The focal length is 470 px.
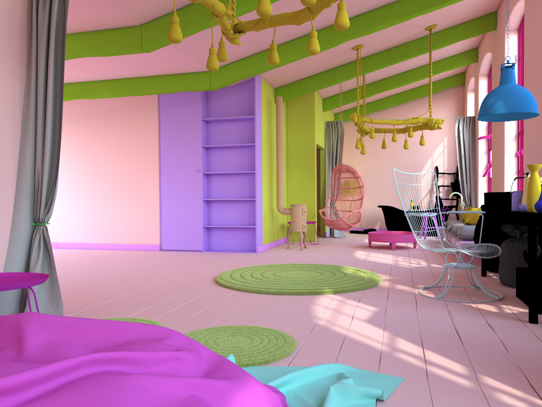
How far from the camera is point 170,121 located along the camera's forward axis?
838 cm

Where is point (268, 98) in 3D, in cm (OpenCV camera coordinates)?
(-5, -205, 869)

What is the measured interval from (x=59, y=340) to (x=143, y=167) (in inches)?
278

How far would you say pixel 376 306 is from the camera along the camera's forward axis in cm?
407

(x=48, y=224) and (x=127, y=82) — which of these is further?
(x=48, y=224)

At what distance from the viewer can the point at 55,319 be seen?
1.83 metres

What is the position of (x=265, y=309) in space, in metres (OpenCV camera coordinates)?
(-0.05, 0.85, 4.00)

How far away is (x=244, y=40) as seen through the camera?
21.4 ft

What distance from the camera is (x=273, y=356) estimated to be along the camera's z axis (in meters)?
2.74

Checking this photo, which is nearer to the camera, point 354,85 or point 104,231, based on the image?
point 104,231

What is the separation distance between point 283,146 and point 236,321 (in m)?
6.65

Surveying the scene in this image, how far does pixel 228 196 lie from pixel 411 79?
5094 millimetres

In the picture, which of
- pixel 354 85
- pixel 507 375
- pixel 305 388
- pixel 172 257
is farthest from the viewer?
pixel 354 85

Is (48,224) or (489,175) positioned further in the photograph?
(489,175)

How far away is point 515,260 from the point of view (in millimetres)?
4819

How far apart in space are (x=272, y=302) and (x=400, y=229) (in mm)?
7858

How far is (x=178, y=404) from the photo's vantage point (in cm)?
149

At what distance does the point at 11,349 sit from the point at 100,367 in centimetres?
48

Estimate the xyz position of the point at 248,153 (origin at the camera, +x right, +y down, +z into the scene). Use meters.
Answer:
(-0.40, -0.98, 8.28)

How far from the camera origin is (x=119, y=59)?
262 inches

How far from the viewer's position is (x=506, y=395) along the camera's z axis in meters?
2.24

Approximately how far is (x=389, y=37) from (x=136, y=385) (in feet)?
25.5

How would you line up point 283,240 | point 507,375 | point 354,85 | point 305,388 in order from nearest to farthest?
point 305,388 → point 507,375 → point 283,240 → point 354,85
